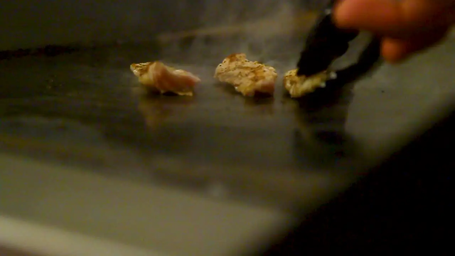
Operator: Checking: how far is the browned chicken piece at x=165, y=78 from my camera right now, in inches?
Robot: approximately 17.8 inches
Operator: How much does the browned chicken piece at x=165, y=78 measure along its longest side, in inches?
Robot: approximately 2.0 inches
